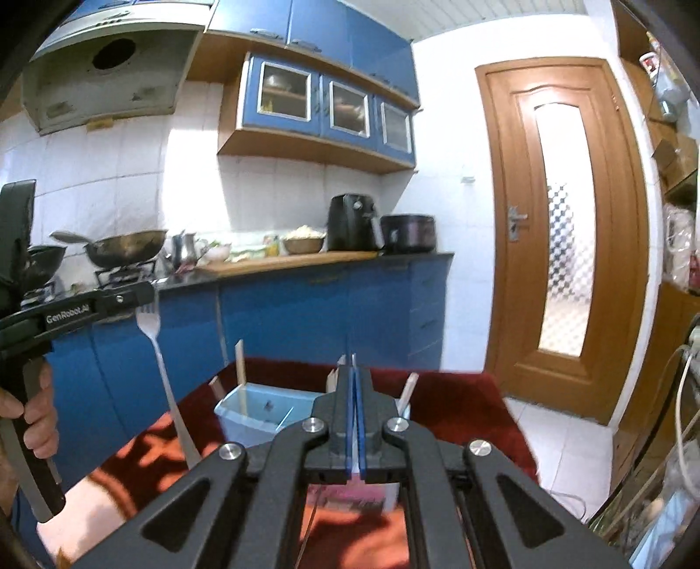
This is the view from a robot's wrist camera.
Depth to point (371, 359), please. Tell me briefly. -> Seen from the camera, point (371, 359) lies at a depth of 1.142 metres.
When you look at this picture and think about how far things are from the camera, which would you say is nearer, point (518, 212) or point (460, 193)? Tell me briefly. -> In the comparison between point (518, 212) and point (460, 193), the closer to the camera is point (518, 212).
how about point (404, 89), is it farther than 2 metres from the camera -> no
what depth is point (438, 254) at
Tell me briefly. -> Relative to the camera, point (438, 254) sits at a depth of 1.339 metres.
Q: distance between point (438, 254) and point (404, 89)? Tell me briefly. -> In the real scene, point (438, 254) and point (404, 89) are separated by 1.024 metres, point to point.
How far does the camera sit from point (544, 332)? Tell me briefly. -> Point (544, 332) is at a depth of 1.126 metres.
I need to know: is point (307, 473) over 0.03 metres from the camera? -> yes
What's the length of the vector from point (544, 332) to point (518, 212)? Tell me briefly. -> The segment joining point (544, 332) and point (518, 212) has a length of 0.633 metres.
